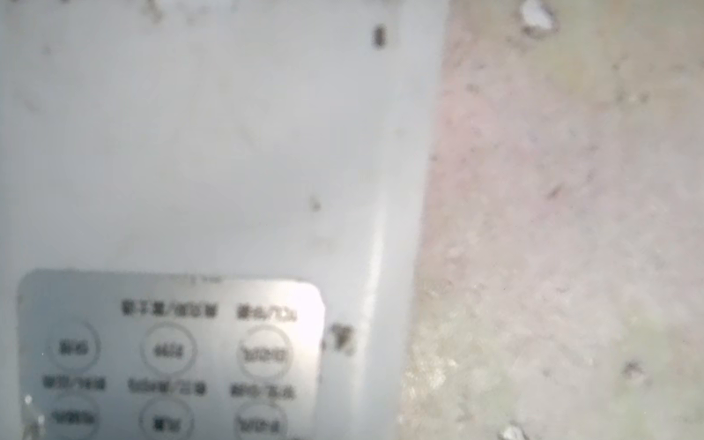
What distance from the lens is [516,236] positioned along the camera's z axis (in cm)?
9.4

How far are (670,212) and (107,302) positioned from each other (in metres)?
0.079

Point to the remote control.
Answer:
[194,143]

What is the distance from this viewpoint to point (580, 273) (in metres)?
0.098

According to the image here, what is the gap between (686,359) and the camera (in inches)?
4.09

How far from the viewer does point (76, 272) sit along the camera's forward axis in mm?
61

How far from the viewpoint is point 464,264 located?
0.305ft

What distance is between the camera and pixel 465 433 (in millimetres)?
96

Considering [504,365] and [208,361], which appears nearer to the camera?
[208,361]

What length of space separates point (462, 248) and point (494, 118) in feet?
0.055

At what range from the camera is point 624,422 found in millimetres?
103

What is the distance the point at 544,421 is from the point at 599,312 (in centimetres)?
1.7

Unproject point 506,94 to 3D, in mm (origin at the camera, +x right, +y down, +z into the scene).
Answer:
(19, -15, 91)

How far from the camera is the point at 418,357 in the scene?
0.093m

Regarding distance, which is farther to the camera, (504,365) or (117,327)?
(504,365)

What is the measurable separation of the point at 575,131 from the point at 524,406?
0.037 m

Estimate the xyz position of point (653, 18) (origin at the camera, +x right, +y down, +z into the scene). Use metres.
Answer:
(0.036, -0.023, 0.095)
